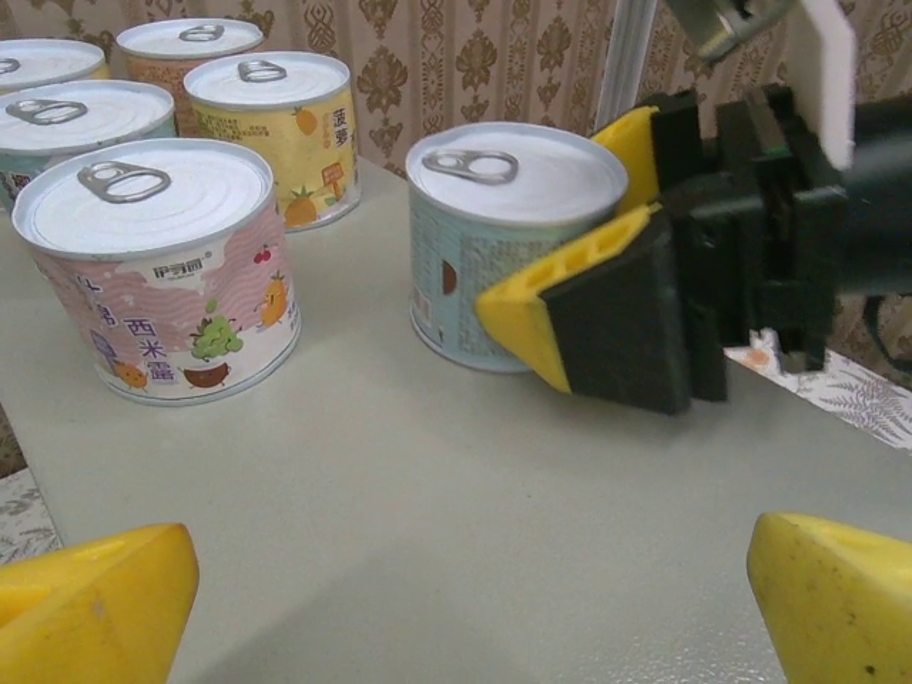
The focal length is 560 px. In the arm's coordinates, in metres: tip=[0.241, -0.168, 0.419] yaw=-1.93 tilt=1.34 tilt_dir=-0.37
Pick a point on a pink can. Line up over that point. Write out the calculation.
Pink can: at (157, 271)
Spot straight below the gripper: (466, 674)
Error right in the picture: about -0.086 m
Error up in the picture: about 0.081 m
Picture right, in the arm's axes = (cos(yaw), sin(yaw)) = (cos(-1.93), sin(-1.93)) = (-0.352, -0.936)
Picture up, in the arm's axes = (-sin(yaw), cos(yaw)) = (0.936, -0.352)
Move = error right * picture right + error up * picture up = -0.086 * (-0.352, -0.936) + 0.081 * (0.936, -0.352) = (0.106, 0.052) m
New position = tip + move = (0.241, -0.168) + (0.106, 0.052) = (0.347, -0.116) m
Distance to move = sqrt(0.106^2 + 0.052^2) = 0.118 m
Lined up before the move (within 0.02 m)? 0.118 >= 0.02, so no
